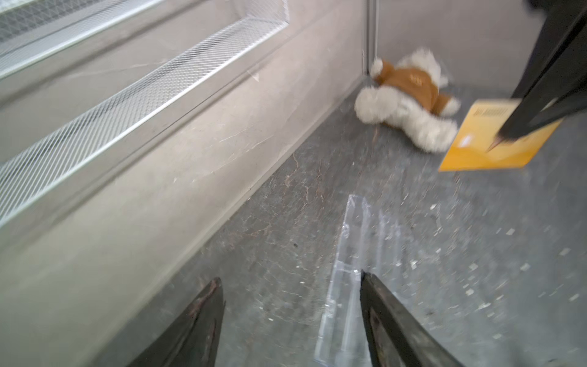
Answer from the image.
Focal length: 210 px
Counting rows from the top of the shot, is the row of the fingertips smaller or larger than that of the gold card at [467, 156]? The row number is larger for the fingertips.
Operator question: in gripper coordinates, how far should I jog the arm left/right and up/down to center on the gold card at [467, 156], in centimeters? Move the gripper 14.9 cm to the right and 2.3 cm up.
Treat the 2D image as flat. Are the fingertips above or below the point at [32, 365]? The fingertips appear above the point at [32, 365] in the 2D image.
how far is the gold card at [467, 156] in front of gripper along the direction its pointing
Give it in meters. 0.100 m or so.
